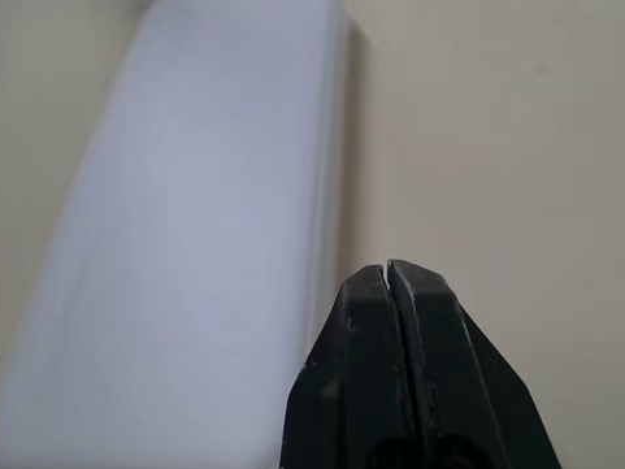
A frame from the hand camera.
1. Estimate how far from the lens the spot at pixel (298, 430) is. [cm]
Roughly 6.1 cm.
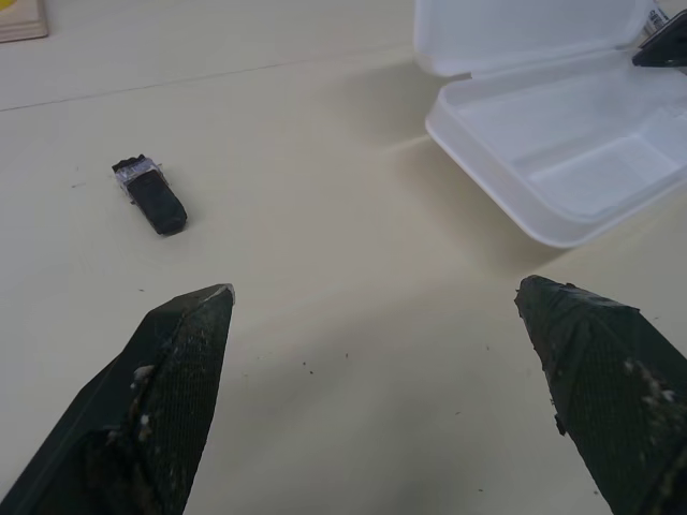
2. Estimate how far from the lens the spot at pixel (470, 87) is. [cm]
Roughly 21.7 cm.
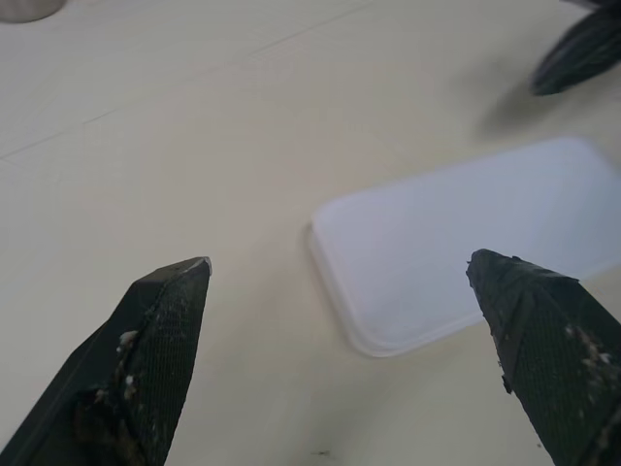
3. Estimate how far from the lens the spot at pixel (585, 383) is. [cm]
Roughly 6.1 cm.
